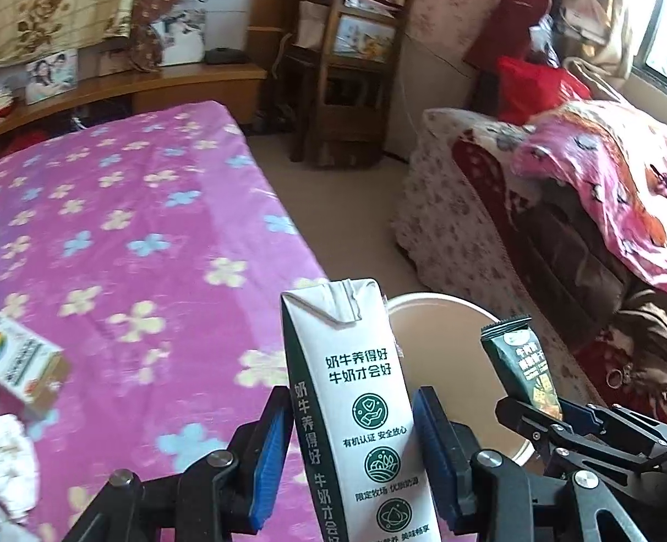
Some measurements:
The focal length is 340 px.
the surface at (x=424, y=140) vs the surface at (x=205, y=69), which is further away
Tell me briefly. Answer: The surface at (x=205, y=69) is further.
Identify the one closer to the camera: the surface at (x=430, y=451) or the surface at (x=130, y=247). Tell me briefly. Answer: It's the surface at (x=430, y=451).
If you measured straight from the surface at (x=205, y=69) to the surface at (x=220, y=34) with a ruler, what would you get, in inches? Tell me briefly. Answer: Roughly 10.8 inches in a straight line.
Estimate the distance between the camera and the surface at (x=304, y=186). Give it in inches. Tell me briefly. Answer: Maybe 52.1 inches.
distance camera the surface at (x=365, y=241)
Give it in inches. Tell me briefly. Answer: 44.2 inches or so.
